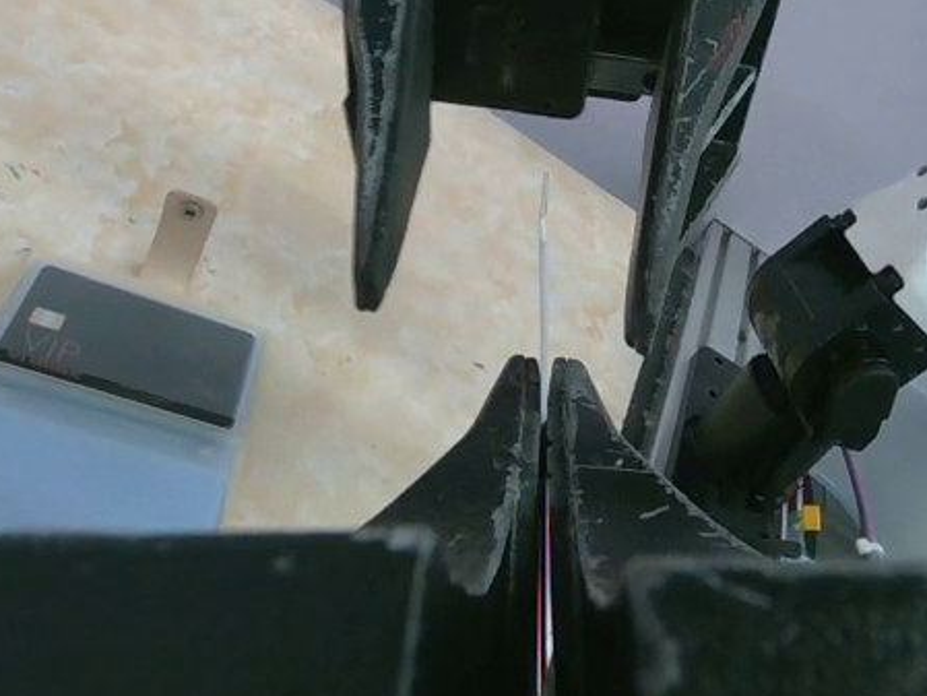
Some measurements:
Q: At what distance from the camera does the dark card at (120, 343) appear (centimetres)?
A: It's roughly 34.3 cm from the lens.
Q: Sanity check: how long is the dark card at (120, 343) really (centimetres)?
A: It's about 8.6 cm long.
